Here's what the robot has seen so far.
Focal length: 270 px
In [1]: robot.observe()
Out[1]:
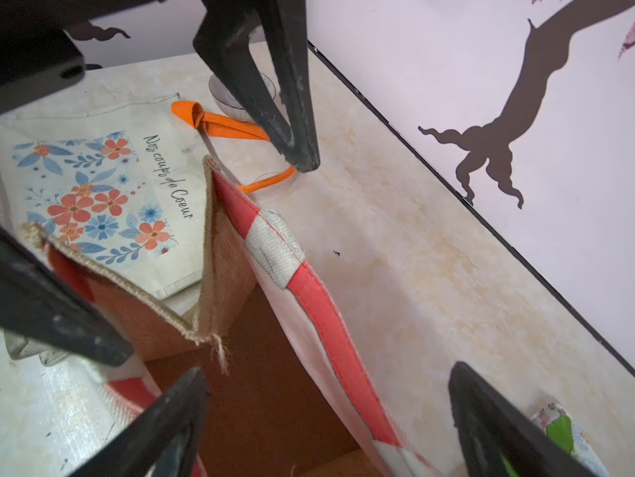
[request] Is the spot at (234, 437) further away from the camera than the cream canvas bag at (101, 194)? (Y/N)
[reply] N.
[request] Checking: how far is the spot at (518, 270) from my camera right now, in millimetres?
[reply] Depth: 479 mm.
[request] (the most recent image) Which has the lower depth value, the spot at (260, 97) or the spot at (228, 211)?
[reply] Going with the spot at (260, 97).
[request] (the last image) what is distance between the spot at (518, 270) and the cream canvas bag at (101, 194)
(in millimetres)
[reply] Roughly 692 mm.
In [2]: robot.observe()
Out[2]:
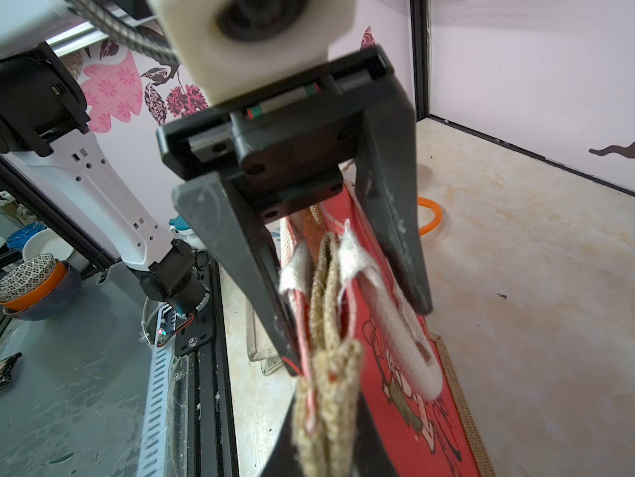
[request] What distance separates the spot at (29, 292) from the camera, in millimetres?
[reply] That's 610 mm.
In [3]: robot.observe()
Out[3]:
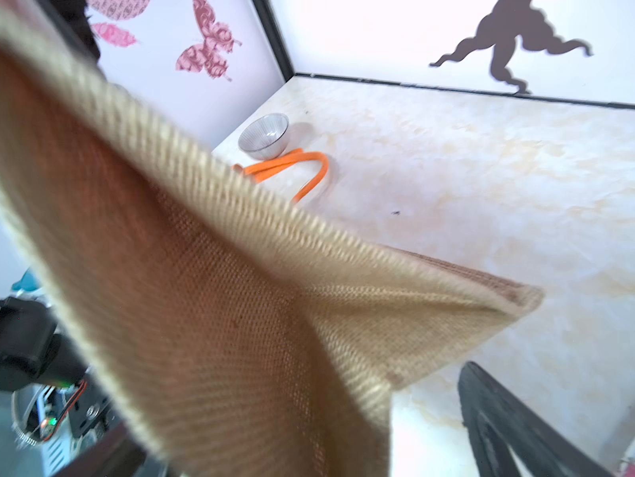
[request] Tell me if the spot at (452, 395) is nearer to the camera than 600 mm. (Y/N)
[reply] Y.
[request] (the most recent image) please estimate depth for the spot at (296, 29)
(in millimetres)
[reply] About 712 mm from the camera.
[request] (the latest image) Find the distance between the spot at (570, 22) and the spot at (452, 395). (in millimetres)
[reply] ~520 mm
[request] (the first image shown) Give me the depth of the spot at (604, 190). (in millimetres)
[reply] I'd estimate 392 mm.
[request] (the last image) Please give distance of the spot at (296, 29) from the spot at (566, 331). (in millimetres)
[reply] I'd say 823 mm.
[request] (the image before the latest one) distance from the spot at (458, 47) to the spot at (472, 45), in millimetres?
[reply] Around 42 mm.
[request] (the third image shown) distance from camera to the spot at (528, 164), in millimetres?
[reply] Depth: 371 mm.
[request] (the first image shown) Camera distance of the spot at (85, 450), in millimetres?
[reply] Around 277 mm.
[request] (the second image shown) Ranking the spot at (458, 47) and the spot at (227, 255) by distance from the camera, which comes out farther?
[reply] The spot at (458, 47) is the farther one.
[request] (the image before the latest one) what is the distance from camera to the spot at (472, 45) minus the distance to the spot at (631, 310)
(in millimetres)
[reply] That's about 291 mm.
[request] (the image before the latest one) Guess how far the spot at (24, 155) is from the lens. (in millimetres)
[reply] Depth: 298 mm.
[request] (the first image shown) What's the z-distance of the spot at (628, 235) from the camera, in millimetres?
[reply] Roughly 392 mm from the viewpoint.
